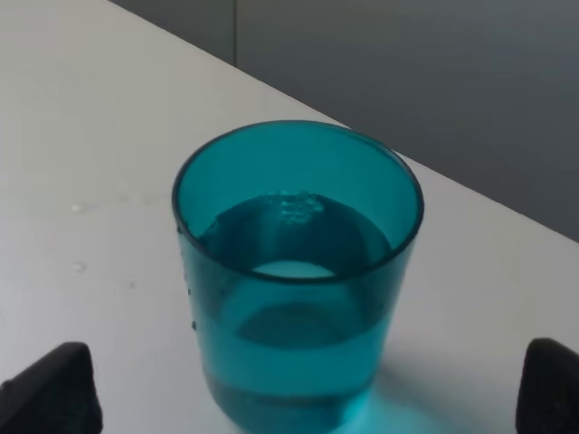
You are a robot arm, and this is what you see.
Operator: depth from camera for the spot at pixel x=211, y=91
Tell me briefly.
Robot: That's 38.5 cm.
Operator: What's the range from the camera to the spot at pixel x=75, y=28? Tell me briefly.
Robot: Its depth is about 43.4 cm.
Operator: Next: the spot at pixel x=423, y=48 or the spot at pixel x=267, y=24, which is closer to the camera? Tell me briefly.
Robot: the spot at pixel x=423, y=48
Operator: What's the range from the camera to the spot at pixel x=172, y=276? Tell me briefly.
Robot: That's 27.4 cm.
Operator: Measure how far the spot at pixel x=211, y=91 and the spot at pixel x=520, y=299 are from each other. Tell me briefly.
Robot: ~23.9 cm
